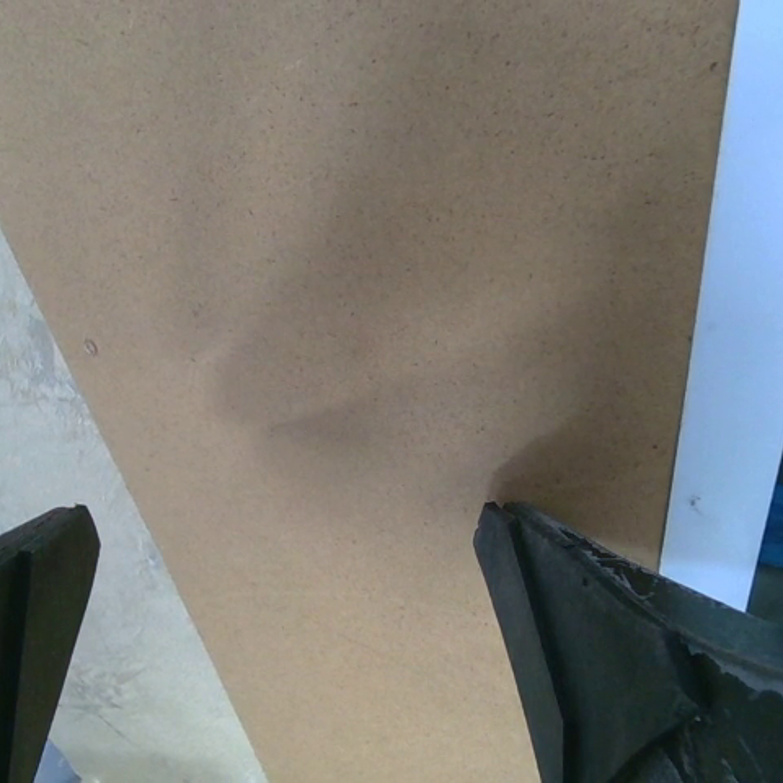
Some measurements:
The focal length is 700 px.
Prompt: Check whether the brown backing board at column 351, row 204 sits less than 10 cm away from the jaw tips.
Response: yes

